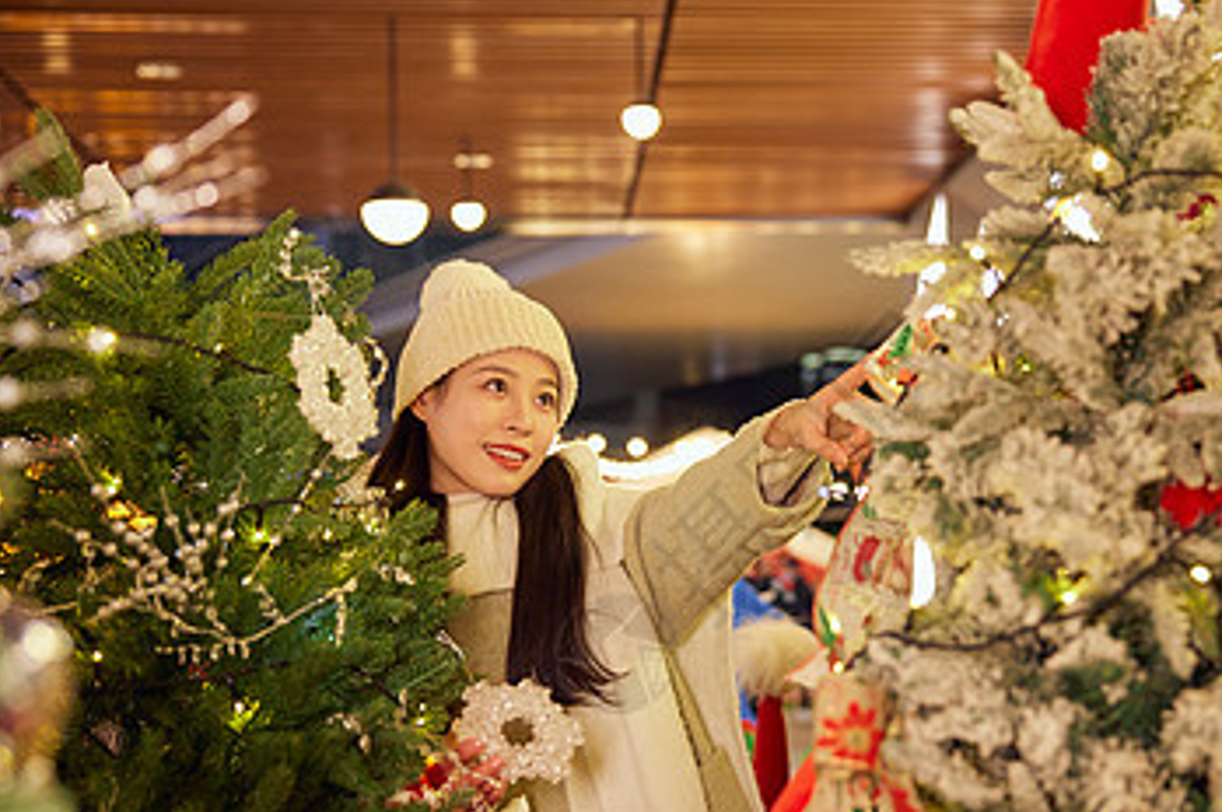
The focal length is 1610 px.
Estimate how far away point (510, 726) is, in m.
2.207
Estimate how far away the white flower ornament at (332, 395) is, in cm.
195.0
